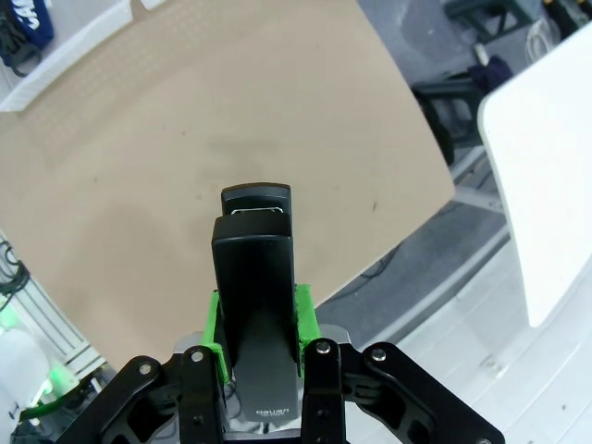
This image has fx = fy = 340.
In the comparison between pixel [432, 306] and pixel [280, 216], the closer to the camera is pixel [280, 216].
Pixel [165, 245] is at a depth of 40.8 cm.
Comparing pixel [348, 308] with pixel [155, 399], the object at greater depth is pixel [348, 308].
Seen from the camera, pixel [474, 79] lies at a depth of 102.3 cm.
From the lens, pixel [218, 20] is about 36.3 cm away.
